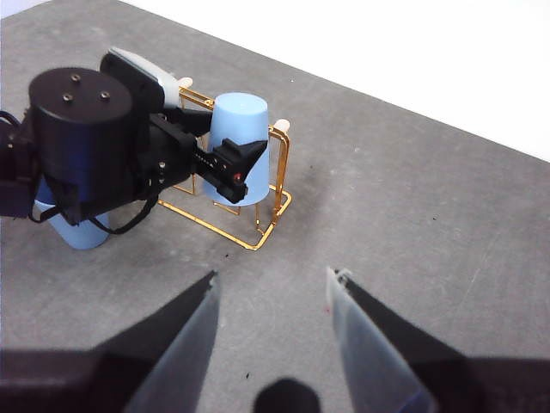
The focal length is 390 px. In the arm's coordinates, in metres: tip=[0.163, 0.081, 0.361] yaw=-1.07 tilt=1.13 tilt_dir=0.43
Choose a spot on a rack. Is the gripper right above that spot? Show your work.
Rack: at (280, 176)
Going straight down, the gripper lands: below the picture
Error right in the picture ~ 0.035 m
Error up in the picture ~ 0.305 m
Picture right, in the arm's axes = (cos(yaw), sin(yaw)) = (cos(-1.07), sin(-1.07)) = (0.480, -0.877)
Picture up, in the arm's axes = (-sin(yaw), cos(yaw)) = (0.877, 0.480)
Move = error right * picture right + error up * picture up = 0.035 * (0.480, -0.877) + 0.305 * (0.877, 0.480) = (0.284, 0.116) m
Goal = tip + move = (0.163, 0.081) + (0.284, 0.116) = (0.447, 0.197) m
Length of the move = sqrt(0.284**2 + 0.116**2) = 0.307 m
Lined up (within 0.02 m)? 0.307 >= 0.02, so no
